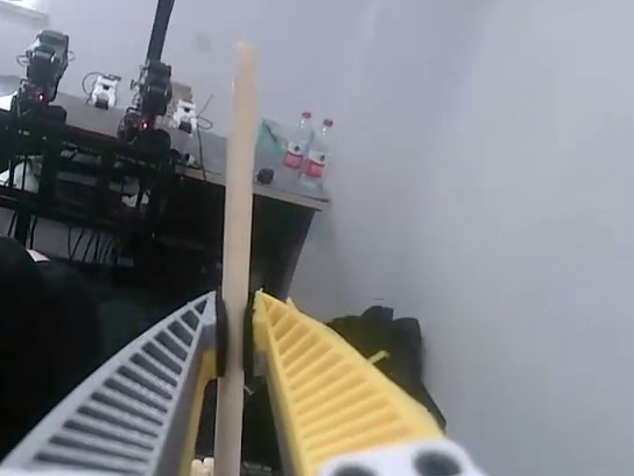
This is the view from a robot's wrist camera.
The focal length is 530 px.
### the depth at point (483, 235)? Answer in cm.
133.2

### Point (577, 179) nearer to the lens than point (166, 349)?
No.

### What is the true 3D distance from point (166, 349) to point (483, 235)? Answer in cm.
130.4

### how much farther is point (420, 86) compared to point (619, 177)
Answer in cm.
76.2

### Kindly provide the distance between point (577, 179) and point (497, 355). Answer in cm.
40.3

### Point (497, 355) — depth? Answer in cm.
117.2

### Judge whether point (79, 174) lies more than 72 cm away from the camera.
Yes.

### Could you work out the distance between point (420, 86) and point (619, 177)? Answer in cm.
88.7

